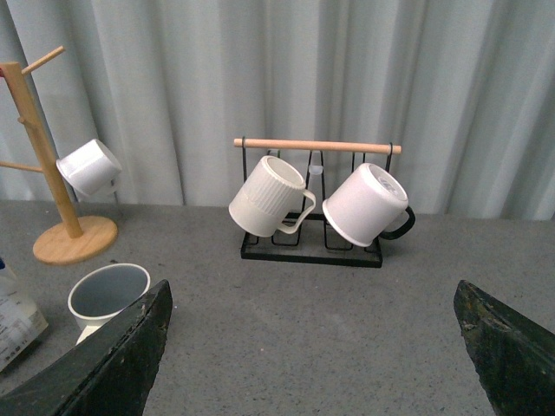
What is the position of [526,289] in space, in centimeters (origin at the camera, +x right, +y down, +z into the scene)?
(36.5, 11.3, 50.1)

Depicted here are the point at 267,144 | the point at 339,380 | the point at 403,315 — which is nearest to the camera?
the point at 339,380

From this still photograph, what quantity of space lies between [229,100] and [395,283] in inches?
15.68

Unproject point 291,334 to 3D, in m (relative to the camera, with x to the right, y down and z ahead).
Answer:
(0.017, 0.152, 0.429)

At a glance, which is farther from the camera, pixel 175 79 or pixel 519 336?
pixel 175 79

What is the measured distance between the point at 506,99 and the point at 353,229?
14.90 inches

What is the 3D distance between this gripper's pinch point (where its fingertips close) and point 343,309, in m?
0.389

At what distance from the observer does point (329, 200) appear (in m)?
0.507

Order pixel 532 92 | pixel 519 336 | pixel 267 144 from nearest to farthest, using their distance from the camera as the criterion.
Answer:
pixel 519 336
pixel 267 144
pixel 532 92

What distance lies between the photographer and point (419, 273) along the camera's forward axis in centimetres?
52.9

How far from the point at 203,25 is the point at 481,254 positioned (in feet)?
1.905

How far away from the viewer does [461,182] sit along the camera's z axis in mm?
687

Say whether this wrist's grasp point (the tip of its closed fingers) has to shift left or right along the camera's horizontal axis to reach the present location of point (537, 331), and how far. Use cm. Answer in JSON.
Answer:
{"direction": "right", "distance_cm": 4.9}

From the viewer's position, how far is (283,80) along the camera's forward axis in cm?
59.1

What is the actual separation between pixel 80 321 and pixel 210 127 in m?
0.391

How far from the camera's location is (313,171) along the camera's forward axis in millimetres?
484

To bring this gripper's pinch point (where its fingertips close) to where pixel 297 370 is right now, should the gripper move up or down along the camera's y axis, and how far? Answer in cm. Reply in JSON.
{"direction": "down", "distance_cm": 15.5}

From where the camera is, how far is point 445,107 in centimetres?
59.1

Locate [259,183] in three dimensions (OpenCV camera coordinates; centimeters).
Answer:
(-2.5, -4.0, 47.7)

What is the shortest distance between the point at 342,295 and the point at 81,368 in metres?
0.450

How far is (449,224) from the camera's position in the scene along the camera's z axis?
655mm

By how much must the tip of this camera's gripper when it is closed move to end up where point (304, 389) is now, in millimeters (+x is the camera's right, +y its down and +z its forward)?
(21, 167, 266)

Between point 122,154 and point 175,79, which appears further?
point 122,154

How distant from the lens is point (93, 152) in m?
0.524

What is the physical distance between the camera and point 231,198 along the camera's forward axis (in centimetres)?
68.8

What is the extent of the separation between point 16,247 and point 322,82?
58.8 centimetres

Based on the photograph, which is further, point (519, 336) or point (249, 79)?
point (249, 79)
